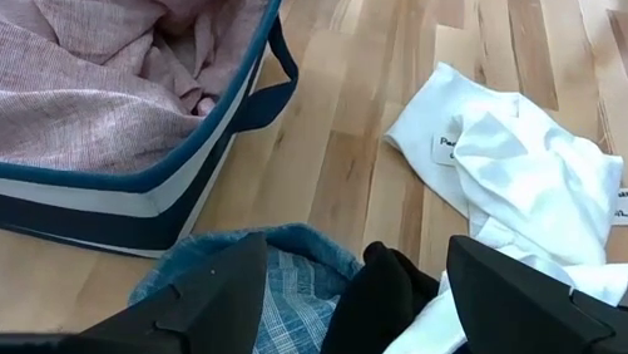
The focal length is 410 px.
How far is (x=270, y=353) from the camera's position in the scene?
186 millimetres

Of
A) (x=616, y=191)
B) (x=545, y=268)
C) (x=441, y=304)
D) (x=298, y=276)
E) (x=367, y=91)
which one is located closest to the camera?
(x=441, y=304)

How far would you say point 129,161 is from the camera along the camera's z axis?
0.695 ft

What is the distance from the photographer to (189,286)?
7.3cm

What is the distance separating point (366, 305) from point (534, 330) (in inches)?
4.77

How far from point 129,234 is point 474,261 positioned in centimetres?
19.7

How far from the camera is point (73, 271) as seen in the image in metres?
0.276

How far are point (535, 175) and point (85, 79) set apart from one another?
0.323 meters

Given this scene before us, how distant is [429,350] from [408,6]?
43.6 centimetres

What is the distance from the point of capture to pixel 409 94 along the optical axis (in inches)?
16.00

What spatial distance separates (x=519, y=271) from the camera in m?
0.081

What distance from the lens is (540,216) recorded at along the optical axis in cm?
30.1

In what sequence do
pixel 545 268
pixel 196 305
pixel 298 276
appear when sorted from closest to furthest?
1. pixel 196 305
2. pixel 298 276
3. pixel 545 268

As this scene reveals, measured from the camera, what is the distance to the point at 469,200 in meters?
0.329

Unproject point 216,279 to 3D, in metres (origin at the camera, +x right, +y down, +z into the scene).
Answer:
(-0.019, 0.019, 0.077)

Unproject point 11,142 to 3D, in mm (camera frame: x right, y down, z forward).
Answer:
(-154, -17, 208)

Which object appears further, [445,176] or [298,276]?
[445,176]

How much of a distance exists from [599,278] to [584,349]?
0.252 m

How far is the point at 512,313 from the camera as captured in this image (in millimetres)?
75

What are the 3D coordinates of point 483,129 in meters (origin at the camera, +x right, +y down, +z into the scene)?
(0.142, -0.039, 0.339)

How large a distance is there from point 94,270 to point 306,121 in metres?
0.207

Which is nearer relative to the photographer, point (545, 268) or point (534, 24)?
point (545, 268)

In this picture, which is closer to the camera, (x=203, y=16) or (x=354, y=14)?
(x=203, y=16)
